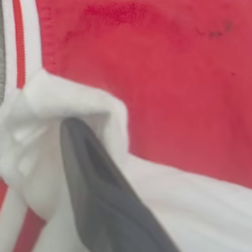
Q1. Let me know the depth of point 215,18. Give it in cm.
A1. About 21.7 centimeters.

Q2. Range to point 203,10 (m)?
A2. About 0.216 meters.

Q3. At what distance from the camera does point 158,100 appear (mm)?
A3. About 178 millimeters.

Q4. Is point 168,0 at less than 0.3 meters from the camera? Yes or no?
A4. Yes.

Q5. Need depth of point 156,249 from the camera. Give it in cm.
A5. About 7.4 centimeters.

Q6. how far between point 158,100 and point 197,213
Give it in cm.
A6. About 5.3 centimeters.

